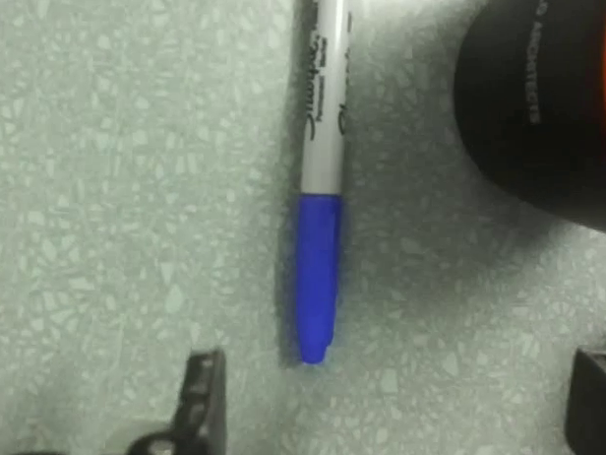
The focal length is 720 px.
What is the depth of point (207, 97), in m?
0.210
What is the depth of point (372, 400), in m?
0.237
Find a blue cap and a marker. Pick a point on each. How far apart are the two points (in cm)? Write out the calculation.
Blue cap: at (318, 207), depth ~ 21.3 cm
Marker: at (318, 248), depth ~ 21.4 cm
Offset across the image ~ 1.2 cm
Depth offset = 21.4 - 21.3 = 0.1 cm
Straight-line distance = sqrt(offset across the image**2 + depth offset**2) = sqrt(1.2**2 + 0.1**2) = 1.2 cm
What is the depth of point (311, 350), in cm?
22.1
